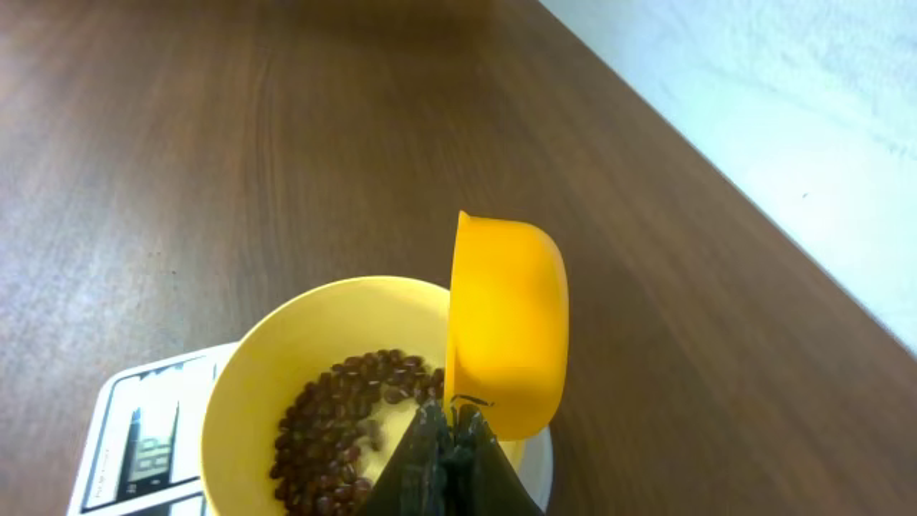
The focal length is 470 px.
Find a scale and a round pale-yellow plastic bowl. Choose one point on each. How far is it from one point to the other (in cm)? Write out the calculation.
Scale: at (138, 475), depth ~ 21.5 cm
Round pale-yellow plastic bowl: at (358, 316), depth ~ 22.3 cm
Offset across the image ~ 12.6 cm
Depth offset = 22.3 - 21.5 = 0.8 cm
Distance = sqrt(offset across the image**2 + depth offset**2) = sqrt(12.6**2 + 0.8**2) = 12.6 cm
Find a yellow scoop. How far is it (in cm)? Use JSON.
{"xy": [507, 303], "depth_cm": 10.4}
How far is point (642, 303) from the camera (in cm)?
32.2
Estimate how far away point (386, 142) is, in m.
0.444
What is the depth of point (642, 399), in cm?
27.2
